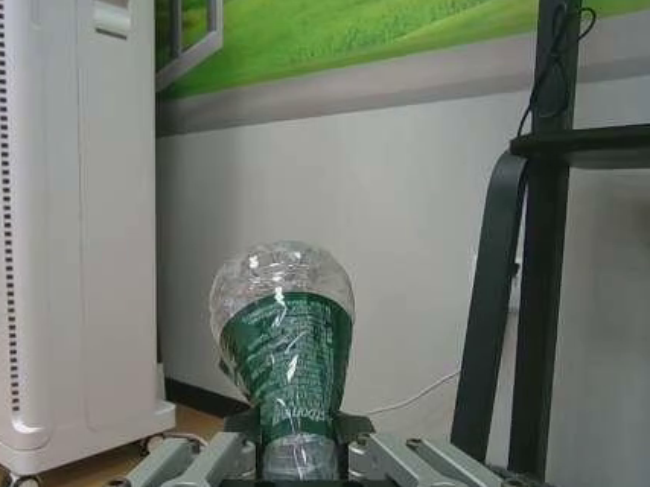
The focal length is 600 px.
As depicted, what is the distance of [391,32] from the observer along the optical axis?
43.07 inches

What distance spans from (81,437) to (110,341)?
17.9 cm

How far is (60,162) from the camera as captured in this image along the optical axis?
0.954 meters

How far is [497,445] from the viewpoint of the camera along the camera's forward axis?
0.989m

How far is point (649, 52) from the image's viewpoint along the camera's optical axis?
33.91 inches

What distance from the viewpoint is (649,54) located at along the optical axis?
86.1 cm

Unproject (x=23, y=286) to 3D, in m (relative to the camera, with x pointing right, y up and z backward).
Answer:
(-0.487, -0.069, -0.914)

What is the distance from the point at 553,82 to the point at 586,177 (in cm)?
17.5

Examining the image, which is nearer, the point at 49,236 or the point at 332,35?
the point at 49,236

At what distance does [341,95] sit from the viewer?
1164mm

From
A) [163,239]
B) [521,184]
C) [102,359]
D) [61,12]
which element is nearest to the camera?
[521,184]

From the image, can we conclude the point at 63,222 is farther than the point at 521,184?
Yes

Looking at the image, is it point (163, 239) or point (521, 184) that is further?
point (163, 239)

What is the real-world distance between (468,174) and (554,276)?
0.846 ft

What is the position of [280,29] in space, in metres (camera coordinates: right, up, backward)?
(-0.094, 0.435, -1.247)

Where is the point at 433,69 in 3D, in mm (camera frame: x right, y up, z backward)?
(179, 292, -1050)

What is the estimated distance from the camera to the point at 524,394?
2.760 feet

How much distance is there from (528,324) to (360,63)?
22.74 inches

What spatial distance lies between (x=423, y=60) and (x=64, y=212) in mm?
660

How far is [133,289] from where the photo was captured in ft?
3.563

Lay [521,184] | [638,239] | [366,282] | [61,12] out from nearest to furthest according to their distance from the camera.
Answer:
[521,184]
[638,239]
[61,12]
[366,282]

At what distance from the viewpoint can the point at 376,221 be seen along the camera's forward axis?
3.693ft

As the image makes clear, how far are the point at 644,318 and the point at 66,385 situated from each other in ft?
2.984
